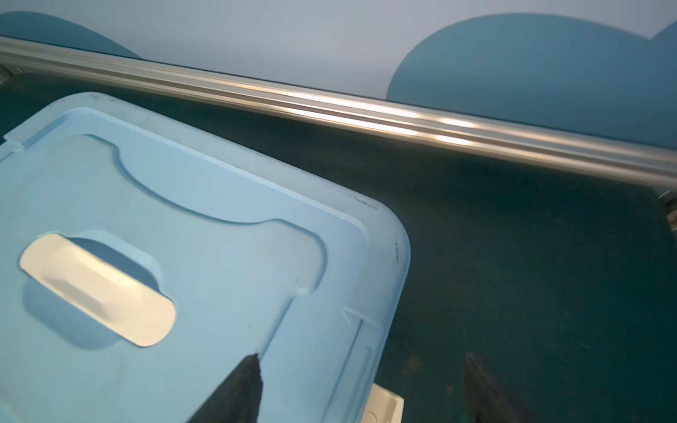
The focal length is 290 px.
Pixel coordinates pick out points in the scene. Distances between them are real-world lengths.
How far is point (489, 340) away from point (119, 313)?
0.32 metres

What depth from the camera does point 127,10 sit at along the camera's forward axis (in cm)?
40.2

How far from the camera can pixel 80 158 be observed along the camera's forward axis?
22.7cm

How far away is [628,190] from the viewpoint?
1.181 ft

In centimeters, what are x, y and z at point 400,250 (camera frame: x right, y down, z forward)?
(3.7, 2.1, 16.9)

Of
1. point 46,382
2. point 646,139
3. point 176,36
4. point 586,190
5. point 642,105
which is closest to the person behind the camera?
point 46,382

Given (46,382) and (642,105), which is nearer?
(46,382)

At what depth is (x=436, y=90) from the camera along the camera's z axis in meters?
0.35

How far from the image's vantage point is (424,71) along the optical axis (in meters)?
0.34

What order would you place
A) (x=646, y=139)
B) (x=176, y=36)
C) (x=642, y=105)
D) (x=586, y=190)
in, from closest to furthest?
(x=642, y=105) → (x=646, y=139) → (x=586, y=190) → (x=176, y=36)

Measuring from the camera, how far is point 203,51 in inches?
16.43

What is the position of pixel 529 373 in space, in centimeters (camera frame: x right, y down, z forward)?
(19.6, 15.5, 28.4)

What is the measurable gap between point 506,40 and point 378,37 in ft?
0.45

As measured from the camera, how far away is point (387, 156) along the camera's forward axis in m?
0.43

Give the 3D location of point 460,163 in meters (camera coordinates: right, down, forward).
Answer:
(0.181, -0.067, 0.407)

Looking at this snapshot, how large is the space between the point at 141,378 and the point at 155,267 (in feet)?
0.18

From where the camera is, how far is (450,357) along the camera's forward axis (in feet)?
0.98

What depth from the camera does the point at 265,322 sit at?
0.523 ft

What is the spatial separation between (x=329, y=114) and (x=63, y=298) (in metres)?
0.29

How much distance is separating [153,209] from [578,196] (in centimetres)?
47.8

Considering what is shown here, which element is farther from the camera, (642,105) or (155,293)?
(642,105)

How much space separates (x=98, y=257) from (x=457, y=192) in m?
0.38

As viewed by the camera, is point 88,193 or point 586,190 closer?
point 88,193
